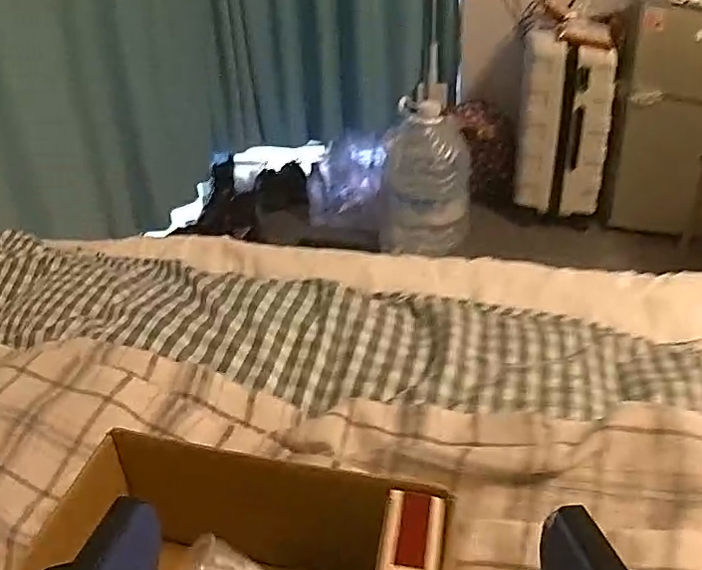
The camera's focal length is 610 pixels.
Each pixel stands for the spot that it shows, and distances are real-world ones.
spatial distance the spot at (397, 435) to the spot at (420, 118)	1415 mm
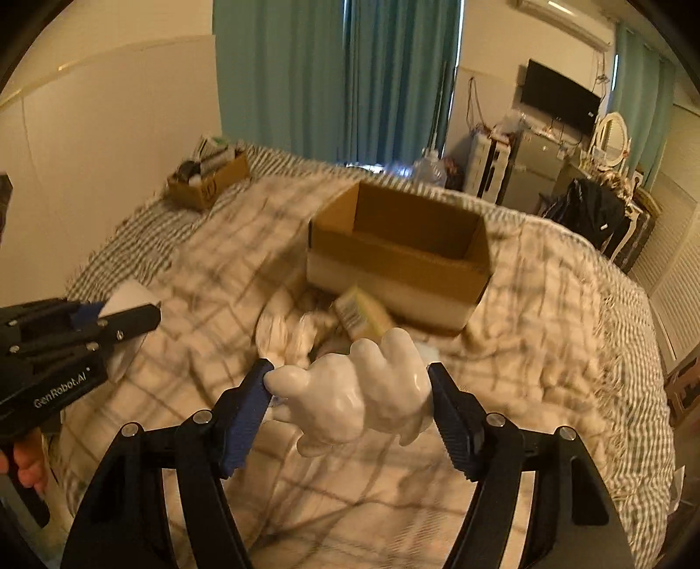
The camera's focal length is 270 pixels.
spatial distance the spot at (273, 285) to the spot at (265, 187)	295 mm
